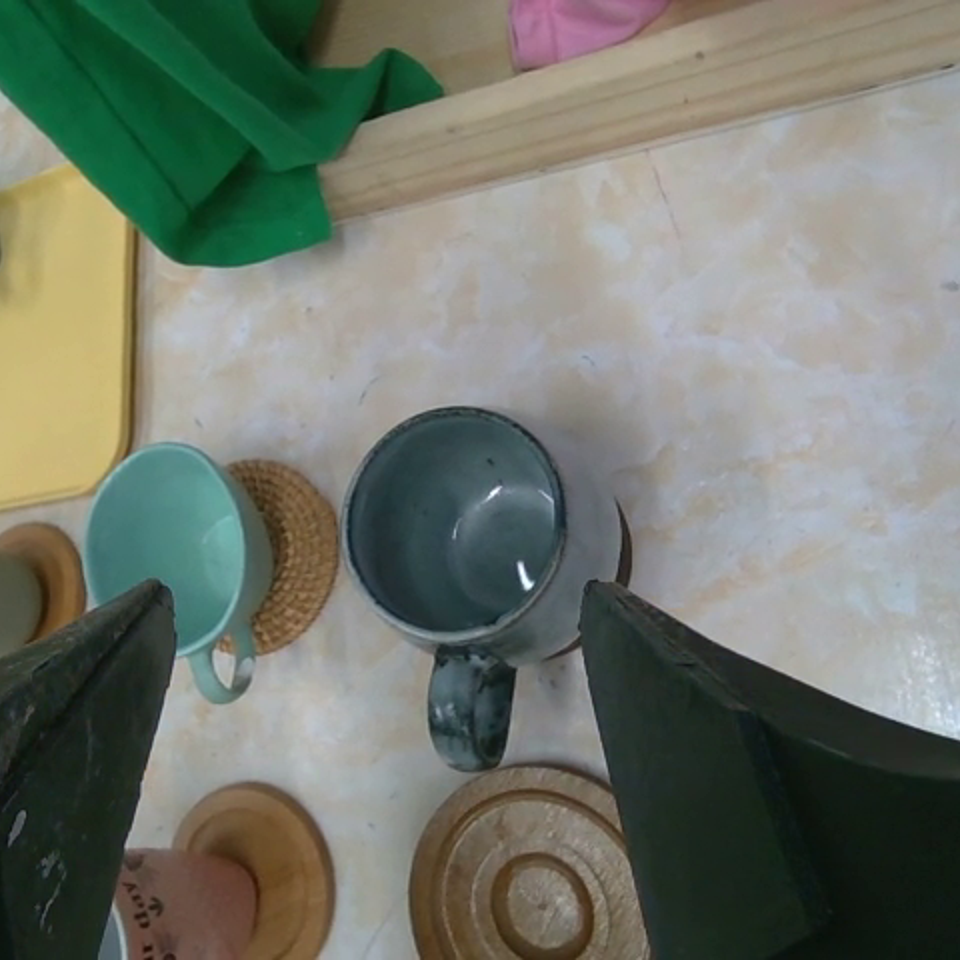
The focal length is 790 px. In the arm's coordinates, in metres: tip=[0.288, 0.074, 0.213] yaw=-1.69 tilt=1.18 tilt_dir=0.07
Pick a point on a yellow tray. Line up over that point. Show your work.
Yellow tray: pixel (7, 411)
Spot straight below the gripper: (535, 636)
Offset right in the image ≈ -0.348 m
Offset up in the image ≈ 0.154 m
Image right, in the arm's axes = (cos(yaw), sin(yaw)) = (cos(-1.69), sin(-1.69)) = (-0.119, -0.993)
Image up, in the arm's axes = (-sin(yaw), cos(yaw)) = (0.993, -0.119)
Move = offset right × image right + offset up × image up = -0.348 × (-0.119, -0.993) + 0.154 × (0.993, -0.119) = (0.194, 0.327) m
Goal = tip + move = (0.288, 0.074) + (0.194, 0.327) = (0.482, 0.401) m
Length of the move = √(0.194² + 0.327²) = 0.380 m
Lined up already (within 0.02 m)? 0.380 ≥ 0.02, so no
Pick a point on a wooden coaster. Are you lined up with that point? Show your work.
Wooden coaster: pixel (251, 825)
Spot straight below the gripper: (535, 636)
Offset right in the image ≈ -0.157 m
Offset up in the image ≈ -0.077 m
Image right, in the arm's axes = (cos(yaw), sin(yaw)) = (cos(-1.69), sin(-1.69)) = (-0.119, -0.993)
Image up, in the arm's axes = (-sin(yaw), cos(yaw)) = (0.993, -0.119)
Move = offset right × image right + offset up × image up = -0.157 × (-0.119, -0.993) + (-0.077) × (0.993, -0.119) = (-0.058, 0.165) m
Goal = tip + move = (0.288, 0.074) + (-0.058, 0.165) = (0.230, 0.239) m
Length of the move = √((-0.058)² + 0.165²) = 0.175 m
Lined up (within 0.02 m)? 0.175 ≥ 0.02, so no
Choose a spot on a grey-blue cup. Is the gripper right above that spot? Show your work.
Grey-blue cup: pixel (461, 551)
Spot straight below the gripper: (535, 636)
Offset right in the image ≈ -0.047 m
Offset up in the image ≈ 0.043 m
Image right, in the arm's axes = (cos(yaw), sin(yaw)) = (cos(-1.69), sin(-1.69)) = (-0.119, -0.993)
Image up, in the arm's axes = (-sin(yaw), cos(yaw)) = (0.993, -0.119)
Move = offset right × image right + offset up × image up = -0.047 × (-0.119, -0.993) + 0.043 × (0.993, -0.119) = (0.048, 0.042) m
Goal = tip + move = (0.288, 0.074) + (0.048, 0.042) = (0.336, 0.116) m
Length of the move = √(0.048² + 0.042²) = 0.064 m
Lined up (within 0.02 m)? 0.064 ≥ 0.02, so no
